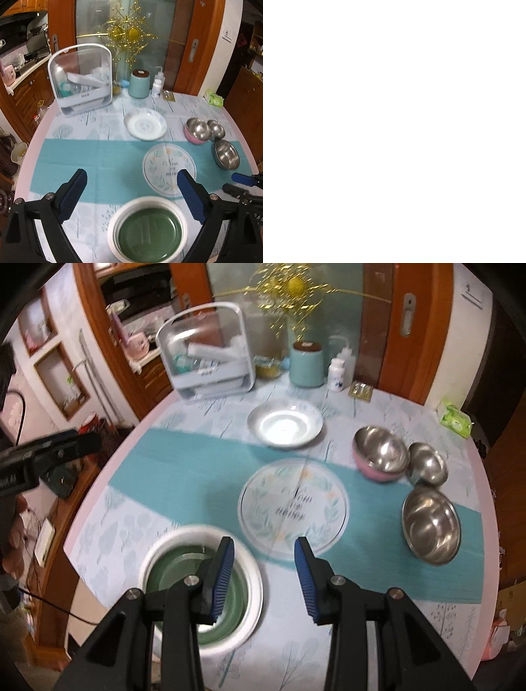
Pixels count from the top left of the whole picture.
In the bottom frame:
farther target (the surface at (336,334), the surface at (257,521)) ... The surface at (336,334).
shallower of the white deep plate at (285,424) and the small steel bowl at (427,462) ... The small steel bowl.
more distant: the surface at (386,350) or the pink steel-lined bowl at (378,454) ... The surface at (386,350).
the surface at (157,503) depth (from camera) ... 39.1 cm.
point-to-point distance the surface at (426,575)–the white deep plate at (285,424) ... 45.3 cm.
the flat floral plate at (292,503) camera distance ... 35.9 cm.
